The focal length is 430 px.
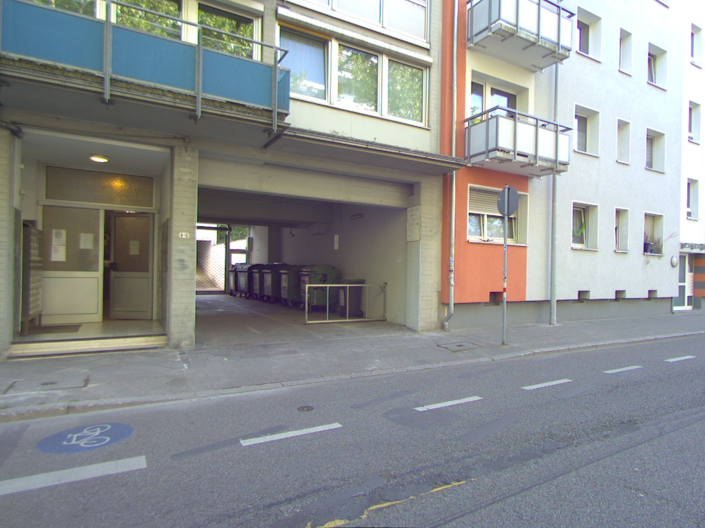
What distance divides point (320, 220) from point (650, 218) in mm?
11669

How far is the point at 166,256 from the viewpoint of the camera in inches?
304

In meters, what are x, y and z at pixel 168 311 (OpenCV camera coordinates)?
(-3.13, 0.78, 7.55)

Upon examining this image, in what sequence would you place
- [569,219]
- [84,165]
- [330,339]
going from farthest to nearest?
[569,219]
[84,165]
[330,339]

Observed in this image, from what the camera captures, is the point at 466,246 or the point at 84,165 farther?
the point at 466,246

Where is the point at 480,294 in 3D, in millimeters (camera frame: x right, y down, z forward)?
(3208, 733, 10716)

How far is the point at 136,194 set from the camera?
9543 millimetres

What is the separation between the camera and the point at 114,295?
9.78m

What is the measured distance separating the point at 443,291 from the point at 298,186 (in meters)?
4.08

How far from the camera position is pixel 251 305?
46.8 ft

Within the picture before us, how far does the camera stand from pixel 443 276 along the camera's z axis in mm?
10140

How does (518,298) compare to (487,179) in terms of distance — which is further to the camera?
(518,298)

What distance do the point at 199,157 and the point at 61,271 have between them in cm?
366

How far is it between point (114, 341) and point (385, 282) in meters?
6.38

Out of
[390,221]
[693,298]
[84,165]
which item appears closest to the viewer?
[84,165]

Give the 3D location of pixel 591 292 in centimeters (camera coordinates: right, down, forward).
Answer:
(726, 83, 1283)

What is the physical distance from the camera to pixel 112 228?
32.3 ft

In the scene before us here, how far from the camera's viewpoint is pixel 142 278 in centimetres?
972

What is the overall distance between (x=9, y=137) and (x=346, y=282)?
7.03 m

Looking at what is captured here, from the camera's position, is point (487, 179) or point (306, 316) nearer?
point (487, 179)

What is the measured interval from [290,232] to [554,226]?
1019 cm

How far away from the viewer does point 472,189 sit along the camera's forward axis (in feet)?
36.0

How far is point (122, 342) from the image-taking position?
24.4 ft
